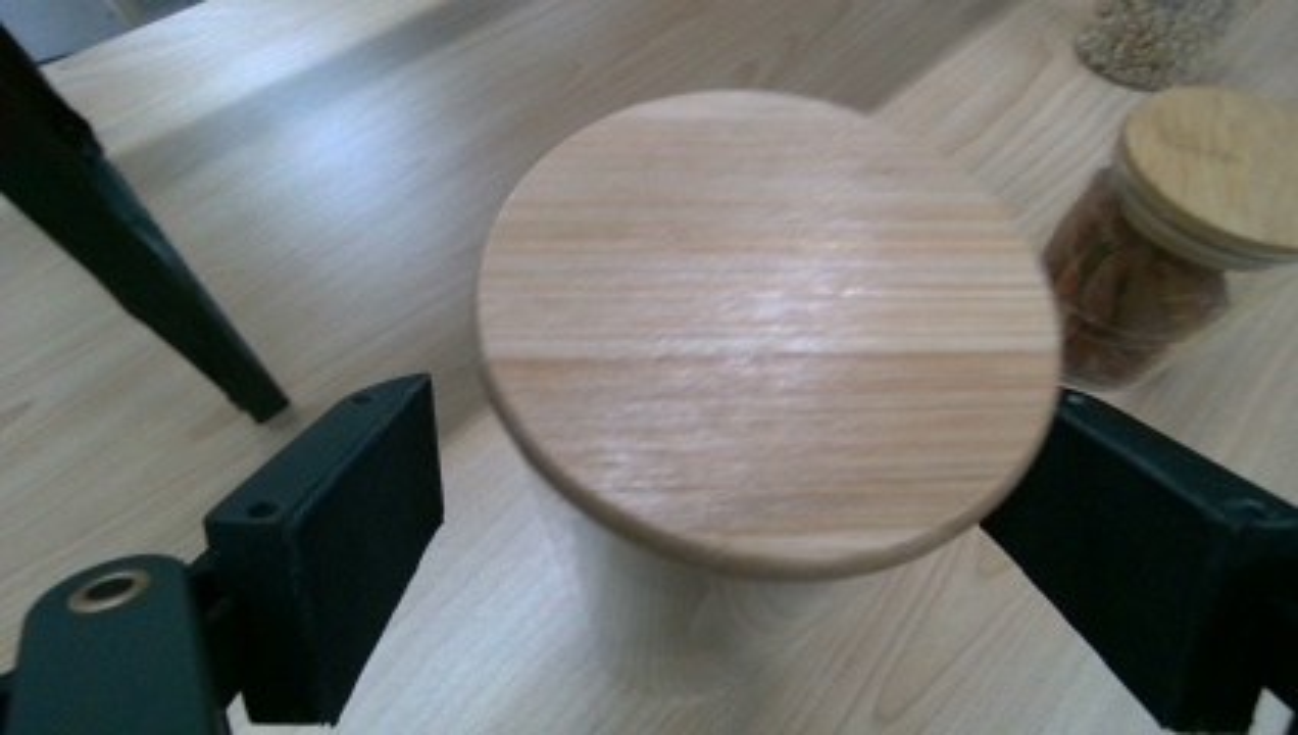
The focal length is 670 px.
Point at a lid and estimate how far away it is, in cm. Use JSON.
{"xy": [1210, 139], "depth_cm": 25.2}
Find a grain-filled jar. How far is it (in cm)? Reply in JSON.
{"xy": [1174, 243], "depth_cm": 24.4}
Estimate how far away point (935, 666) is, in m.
0.234
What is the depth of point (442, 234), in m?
0.326
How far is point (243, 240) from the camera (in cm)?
32.2
